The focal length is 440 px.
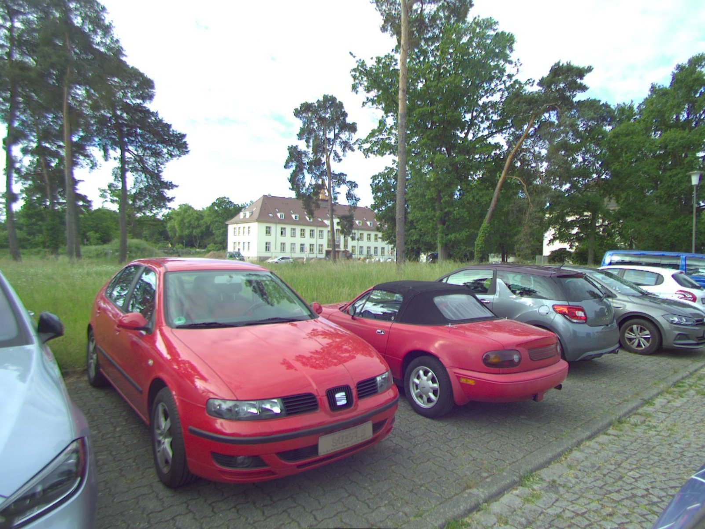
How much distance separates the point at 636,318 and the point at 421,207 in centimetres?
4068

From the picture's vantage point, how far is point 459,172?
46579 millimetres

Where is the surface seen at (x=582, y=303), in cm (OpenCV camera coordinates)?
(313, 50, 595)

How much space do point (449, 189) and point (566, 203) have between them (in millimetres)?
16349

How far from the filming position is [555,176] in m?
42.2

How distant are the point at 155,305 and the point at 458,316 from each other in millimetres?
3329

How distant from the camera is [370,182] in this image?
3006 inches

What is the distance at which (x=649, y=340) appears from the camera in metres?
7.56

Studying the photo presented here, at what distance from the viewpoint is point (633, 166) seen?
4961cm

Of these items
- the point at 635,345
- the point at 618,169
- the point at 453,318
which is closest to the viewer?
the point at 453,318

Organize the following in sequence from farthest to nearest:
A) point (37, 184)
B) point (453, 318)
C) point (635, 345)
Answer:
point (37, 184) > point (635, 345) > point (453, 318)

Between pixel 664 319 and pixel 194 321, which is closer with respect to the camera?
pixel 194 321

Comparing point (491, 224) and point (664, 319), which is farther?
point (491, 224)

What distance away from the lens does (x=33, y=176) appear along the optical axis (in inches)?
1789

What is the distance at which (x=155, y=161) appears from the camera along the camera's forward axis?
4351 cm

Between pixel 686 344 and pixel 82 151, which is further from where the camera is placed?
pixel 82 151

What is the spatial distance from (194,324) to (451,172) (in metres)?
42.6

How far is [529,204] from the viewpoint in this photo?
138 ft

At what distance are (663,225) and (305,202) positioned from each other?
40753 mm

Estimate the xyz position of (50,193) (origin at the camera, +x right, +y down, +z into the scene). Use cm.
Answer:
(-2893, -655, 4202)

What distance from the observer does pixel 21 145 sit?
42748 millimetres

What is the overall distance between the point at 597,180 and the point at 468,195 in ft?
65.6

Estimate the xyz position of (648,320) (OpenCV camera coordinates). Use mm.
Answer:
(5157, 941, 7617)
